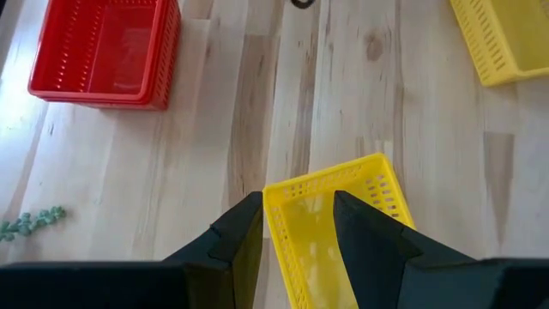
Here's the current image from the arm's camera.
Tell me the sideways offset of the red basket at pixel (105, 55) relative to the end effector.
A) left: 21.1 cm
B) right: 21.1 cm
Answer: A)
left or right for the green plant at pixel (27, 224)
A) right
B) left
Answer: B)
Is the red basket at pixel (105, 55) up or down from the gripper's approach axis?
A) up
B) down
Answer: A)
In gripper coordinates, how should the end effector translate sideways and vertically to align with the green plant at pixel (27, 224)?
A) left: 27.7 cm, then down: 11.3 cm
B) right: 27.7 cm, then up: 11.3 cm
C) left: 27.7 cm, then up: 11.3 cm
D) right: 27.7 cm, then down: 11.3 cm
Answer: A)
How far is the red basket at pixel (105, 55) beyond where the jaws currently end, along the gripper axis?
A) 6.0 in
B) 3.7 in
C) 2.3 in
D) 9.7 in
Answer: D)
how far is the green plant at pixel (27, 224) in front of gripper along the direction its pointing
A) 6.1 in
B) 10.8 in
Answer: A)
